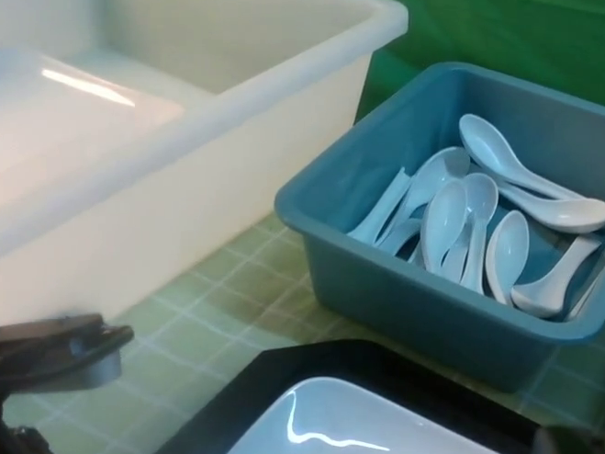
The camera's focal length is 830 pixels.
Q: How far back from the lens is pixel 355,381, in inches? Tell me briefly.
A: Pixel 355,381 lies at roughly 21.1 in from the camera.
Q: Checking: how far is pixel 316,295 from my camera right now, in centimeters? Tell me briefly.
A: The depth of pixel 316,295 is 61.1 cm.
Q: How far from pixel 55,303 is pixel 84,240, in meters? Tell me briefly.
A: Going straight from pixel 84,240 to pixel 55,303 covers 0.047 m.
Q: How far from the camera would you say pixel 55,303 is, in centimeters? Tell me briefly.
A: The depth of pixel 55,303 is 52.6 cm.
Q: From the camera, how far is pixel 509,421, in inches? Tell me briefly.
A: The range from the camera to pixel 509,421 is 20.4 in.
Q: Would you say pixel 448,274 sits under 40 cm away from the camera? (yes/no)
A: No
